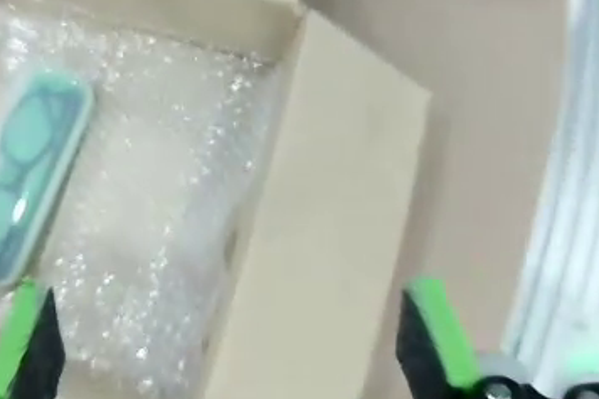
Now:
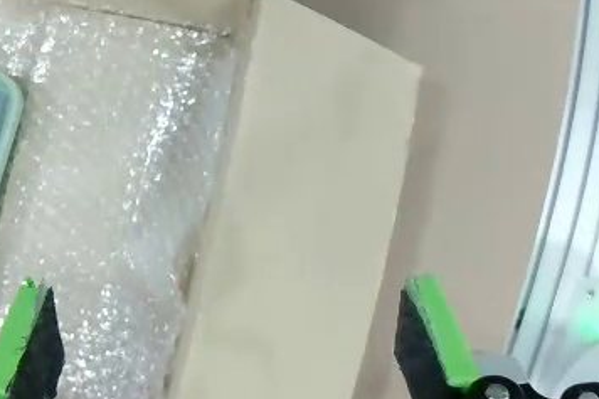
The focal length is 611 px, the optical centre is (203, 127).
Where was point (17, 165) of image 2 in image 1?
[83, 156]
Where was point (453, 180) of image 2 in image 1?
[456, 191]
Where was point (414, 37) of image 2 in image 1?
[424, 72]
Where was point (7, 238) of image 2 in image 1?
[67, 217]
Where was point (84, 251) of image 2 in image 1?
[136, 233]
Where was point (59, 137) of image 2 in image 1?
[123, 134]
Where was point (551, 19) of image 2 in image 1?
[539, 64]
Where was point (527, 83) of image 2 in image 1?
[519, 114]
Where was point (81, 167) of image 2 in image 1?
[140, 160]
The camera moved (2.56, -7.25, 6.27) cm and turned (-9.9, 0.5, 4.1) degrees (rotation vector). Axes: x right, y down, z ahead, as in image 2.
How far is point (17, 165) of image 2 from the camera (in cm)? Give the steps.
In image 1: (83, 156)
Lens distortion: small
Without the rotation = (83, 156) rotated by (9.9, -0.5, -4.1) degrees = (75, 59)
Disparity in y = 59 - 165 = -106 px
Pixels from centre = 59 - 127 = -68 px
Depth = (focal length · move down - pixels from centre · move ahead) / disparity = (611 · (-7.25) - (-68) · 6.27) / (-106) = (-4429.75 - (-426.36)) / (-106) = -4003.39 / (-106) = 37.8 cm
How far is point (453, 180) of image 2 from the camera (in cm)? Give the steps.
In image 1: (456, 191)
Lens distortion: too large to triangulate
Depth by eye ≈ 36.2 cm
